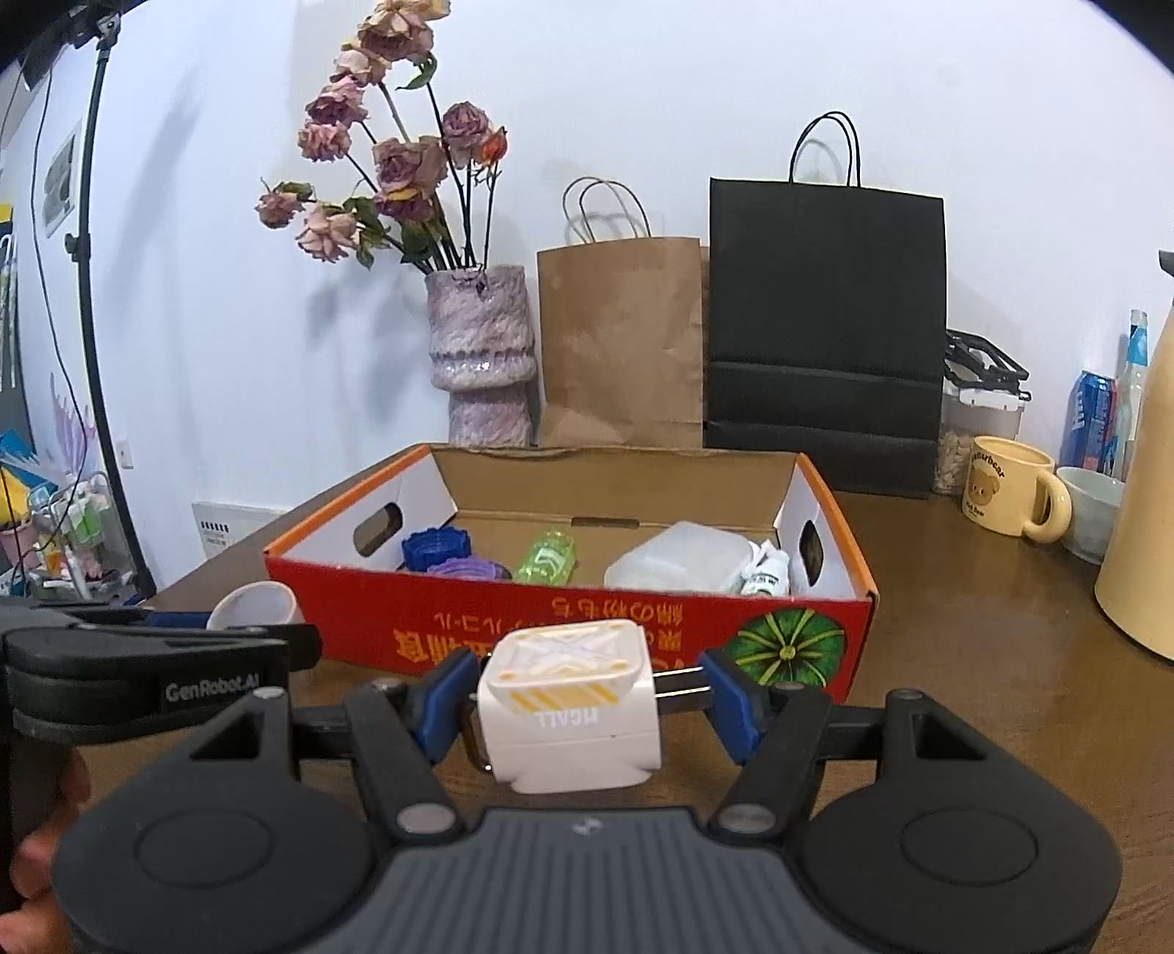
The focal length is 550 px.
For an observer way out past the white cube charger and the green bottle at pixel (x=548, y=564), facing the camera, which would be the background object, the green bottle at pixel (x=548, y=564) or the white cube charger? The white cube charger
If the true camera distance of the green bottle at pixel (x=548, y=564) were mistakenly recorded as the distance of the white cube charger, would the recorded value for the white cube charger be too high or too low? Too high
